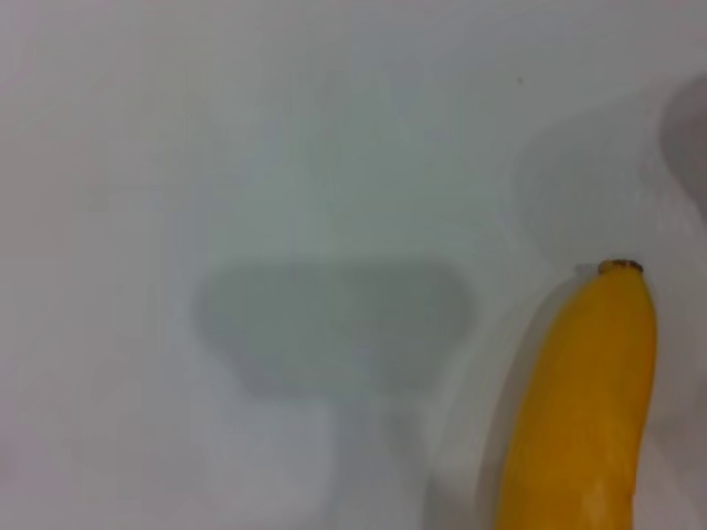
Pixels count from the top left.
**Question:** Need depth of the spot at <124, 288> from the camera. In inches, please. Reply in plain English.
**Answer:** Depth: 10.2 inches.

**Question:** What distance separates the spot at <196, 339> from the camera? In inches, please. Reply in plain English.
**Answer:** Around 9.9 inches.

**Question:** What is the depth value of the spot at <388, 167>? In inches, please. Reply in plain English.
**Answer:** Around 10.9 inches.

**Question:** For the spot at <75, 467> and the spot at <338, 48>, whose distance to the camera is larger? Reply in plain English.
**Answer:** The spot at <338, 48> lies farther out.

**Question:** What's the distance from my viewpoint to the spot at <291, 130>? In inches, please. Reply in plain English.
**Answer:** The spot at <291, 130> sits about 11.2 inches away.

